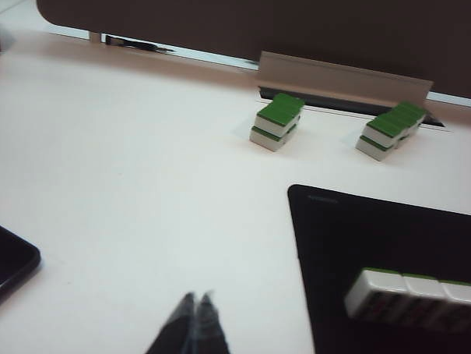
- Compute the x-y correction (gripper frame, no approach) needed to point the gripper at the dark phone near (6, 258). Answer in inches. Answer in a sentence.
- Move 6.2 in to the left and 4.2 in down.
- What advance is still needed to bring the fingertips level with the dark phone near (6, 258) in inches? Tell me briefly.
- Still 5.2 in.
